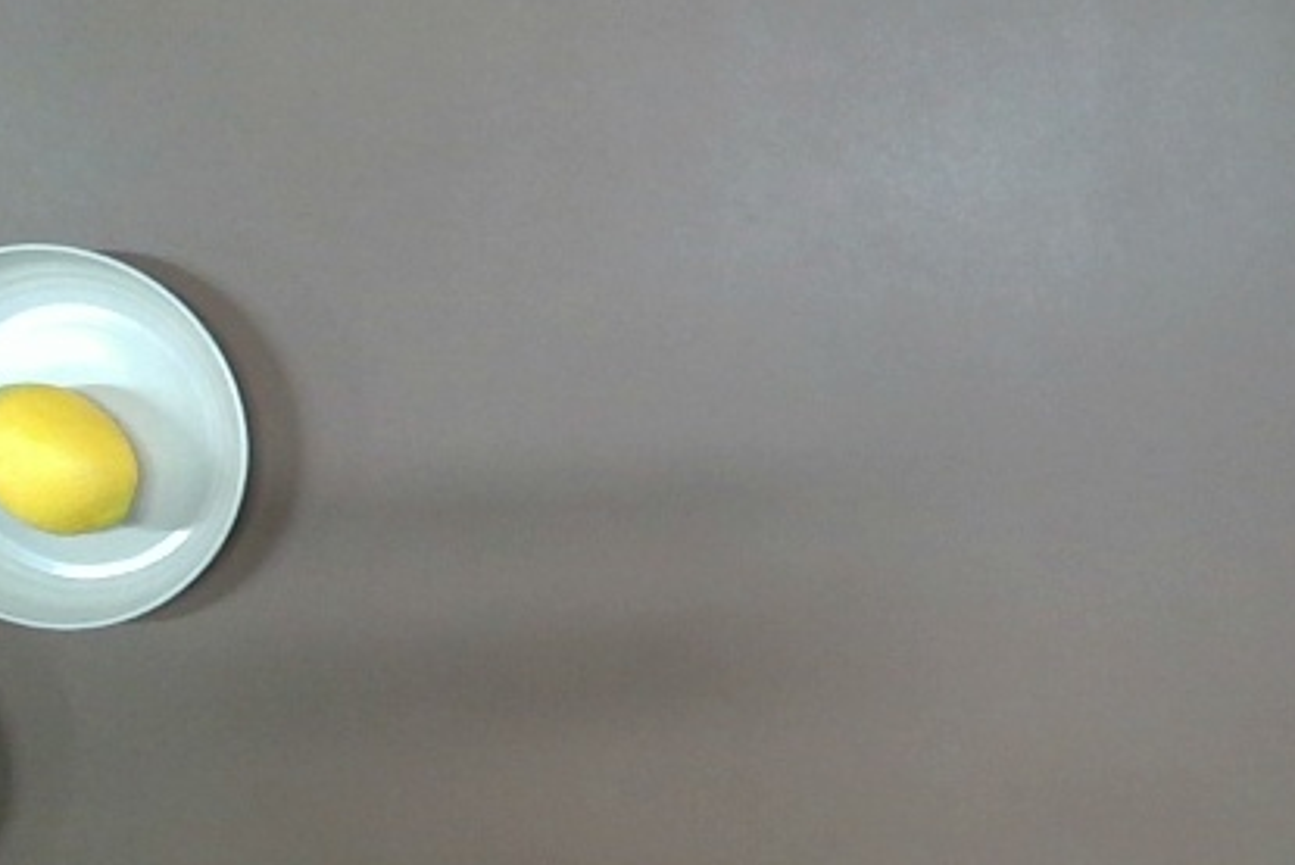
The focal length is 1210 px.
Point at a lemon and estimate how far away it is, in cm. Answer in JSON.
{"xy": [57, 460], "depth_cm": 57.9}
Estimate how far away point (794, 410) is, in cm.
64.6
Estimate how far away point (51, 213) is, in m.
0.626
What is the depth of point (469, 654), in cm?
66.1
